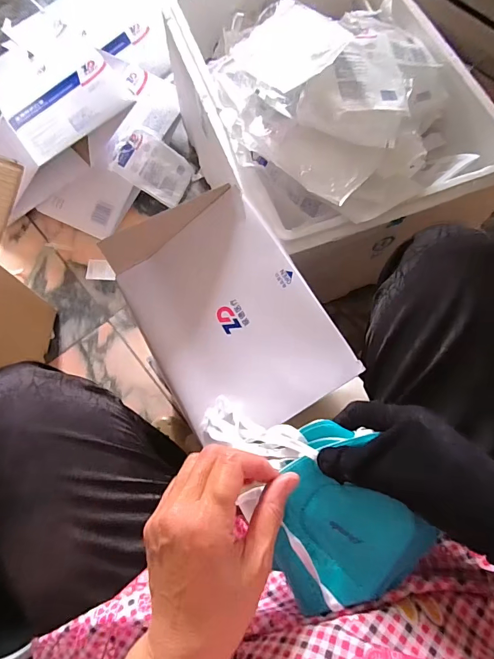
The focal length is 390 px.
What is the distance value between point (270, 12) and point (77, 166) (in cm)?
53.8

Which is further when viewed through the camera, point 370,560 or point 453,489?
point 370,560

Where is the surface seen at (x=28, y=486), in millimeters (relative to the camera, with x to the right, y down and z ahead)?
(-188, 134, 333)

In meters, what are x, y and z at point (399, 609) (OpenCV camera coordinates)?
(0.107, 0.196, 0.272)

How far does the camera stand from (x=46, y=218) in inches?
36.40

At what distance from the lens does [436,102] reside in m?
0.659

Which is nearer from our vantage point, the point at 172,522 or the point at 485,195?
the point at 172,522

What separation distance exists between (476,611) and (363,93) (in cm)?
58.8

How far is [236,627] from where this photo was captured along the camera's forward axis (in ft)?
0.763

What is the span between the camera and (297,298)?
418 millimetres

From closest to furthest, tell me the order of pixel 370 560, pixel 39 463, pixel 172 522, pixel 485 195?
pixel 172 522 → pixel 370 560 → pixel 39 463 → pixel 485 195

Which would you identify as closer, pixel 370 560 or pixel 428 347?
pixel 370 560

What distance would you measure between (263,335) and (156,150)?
680mm

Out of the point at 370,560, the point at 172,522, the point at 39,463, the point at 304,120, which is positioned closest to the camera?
the point at 172,522

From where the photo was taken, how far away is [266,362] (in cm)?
42.7

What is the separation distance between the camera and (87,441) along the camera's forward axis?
1.186 feet

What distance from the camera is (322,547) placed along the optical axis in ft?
0.945

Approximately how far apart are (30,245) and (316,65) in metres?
0.723

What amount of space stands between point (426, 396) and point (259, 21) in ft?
1.949

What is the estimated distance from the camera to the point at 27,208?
899 millimetres

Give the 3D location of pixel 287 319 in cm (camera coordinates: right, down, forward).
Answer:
(4.4, -1.1, 42.3)

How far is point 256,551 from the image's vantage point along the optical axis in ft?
0.818

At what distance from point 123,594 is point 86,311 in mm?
641
